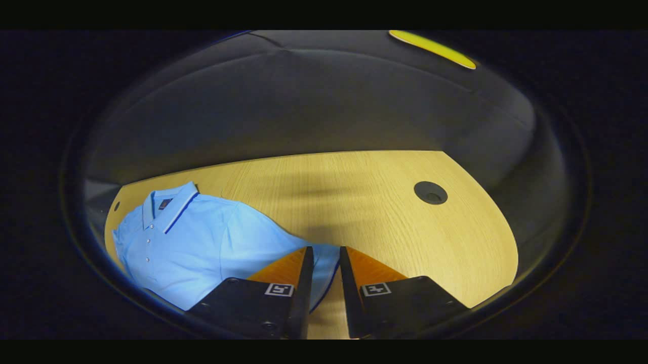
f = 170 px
What is the Euclidean distance between the spot at pixel (356,128) and the spot at pixel (260,299)?
a. 11.1 inches
b. 17.5 inches
c. 27.5 inches
a

Would you say the spot at pixel (260,299) lies more than 0.9 inches from where the camera is?
a. Yes
b. No
a

Could you estimate how far the spot at pixel (386,210) is from the camera?
a. 7.8 inches
b. 22.5 inches
c. 15.8 inches
d. 11.1 inches
a

Camera-to-spot at pixel (283,296) range?
a. 4.4 inches
b. 14.1 inches
c. 2.5 inches
d. 7.9 inches
c

How much distance separates the camera from the spot at pixel (209,160)?
a. 7.5 inches
b. 10.4 inches
b

Not the pixel distance, the real one: how far is the spot at pixel (386,210) from the spot at pixel (209,160)?
a. 8.4 inches
b. 13.2 inches
c. 20.8 inches
d. 32.6 inches
b

what depth is the spot at pixel (400,169) at
a. 17.0 inches
b. 10.5 inches
b

Give the depth of the spot at pixel (424,135) relative to the camera.
a. 19.4 inches
b. 11.1 inches
b

